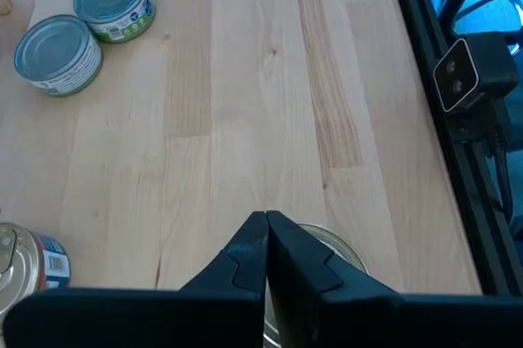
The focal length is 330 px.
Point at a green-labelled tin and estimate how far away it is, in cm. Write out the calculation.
Pixel: (115, 7)
Endpoints: (76, 14), (155, 14)
Apparent size = 155 - 76 = 79 px
Real size ≈ 8.2 cm
Distance = focal length * real size / apparent size = 330 * 8.2 / 79 = 34.3 cm
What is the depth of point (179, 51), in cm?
34.2
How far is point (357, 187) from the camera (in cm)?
25.9
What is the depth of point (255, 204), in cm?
26.8
